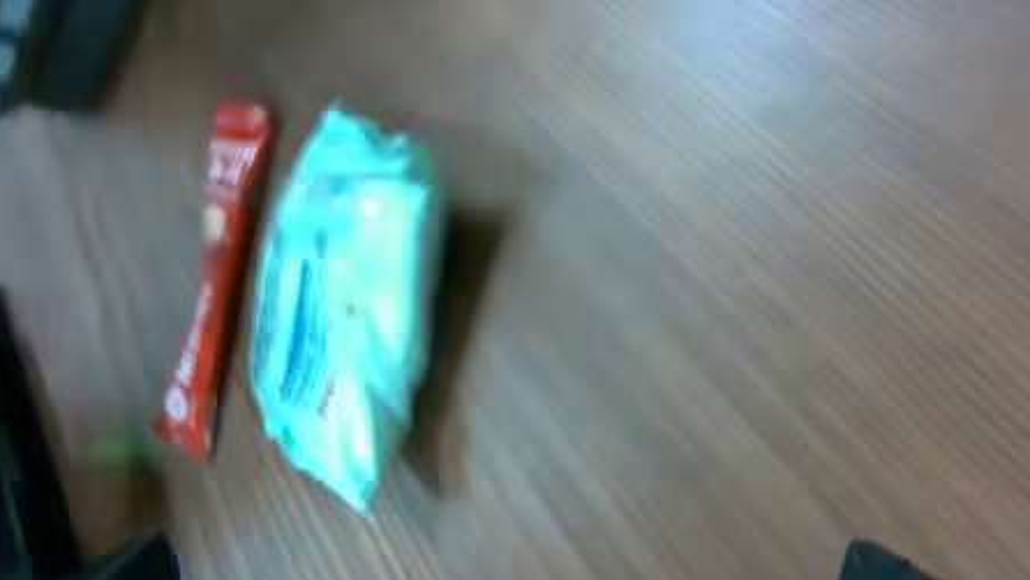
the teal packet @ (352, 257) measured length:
119 mm.
